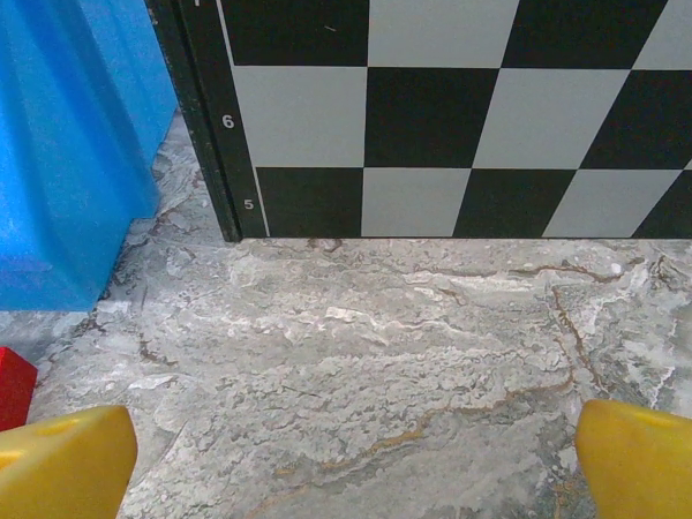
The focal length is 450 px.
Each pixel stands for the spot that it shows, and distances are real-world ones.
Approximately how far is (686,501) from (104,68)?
0.189 metres

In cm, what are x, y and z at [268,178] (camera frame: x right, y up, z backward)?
(-2.9, 3.0, -16.9)

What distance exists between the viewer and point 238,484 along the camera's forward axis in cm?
13.9

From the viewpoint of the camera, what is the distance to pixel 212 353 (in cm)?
16.6

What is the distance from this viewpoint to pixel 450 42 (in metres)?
0.126

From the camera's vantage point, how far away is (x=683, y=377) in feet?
0.521

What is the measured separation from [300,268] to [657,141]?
0.140 metres

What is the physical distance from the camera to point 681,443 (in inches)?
2.74

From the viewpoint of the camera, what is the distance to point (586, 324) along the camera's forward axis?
17.2 cm

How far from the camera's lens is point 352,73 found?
13.4 cm

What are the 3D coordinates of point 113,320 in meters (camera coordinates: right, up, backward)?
(-0.090, -0.023, -0.174)

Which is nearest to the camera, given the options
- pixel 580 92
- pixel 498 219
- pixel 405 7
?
pixel 405 7

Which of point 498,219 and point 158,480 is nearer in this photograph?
point 158,480

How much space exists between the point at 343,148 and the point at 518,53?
0.204 ft

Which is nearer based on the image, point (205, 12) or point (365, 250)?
point (205, 12)

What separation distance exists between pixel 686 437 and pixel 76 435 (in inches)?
4.01

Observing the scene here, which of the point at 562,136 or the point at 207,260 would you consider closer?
the point at 562,136

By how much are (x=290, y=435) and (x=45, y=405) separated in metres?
0.085

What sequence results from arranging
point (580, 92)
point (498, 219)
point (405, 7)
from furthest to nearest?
point (498, 219) → point (580, 92) → point (405, 7)

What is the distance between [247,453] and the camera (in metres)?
0.145

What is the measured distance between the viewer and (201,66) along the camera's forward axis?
0.132 m

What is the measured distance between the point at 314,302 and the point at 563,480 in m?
0.103

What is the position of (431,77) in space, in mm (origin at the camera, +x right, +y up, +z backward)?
(26, 55, -135)
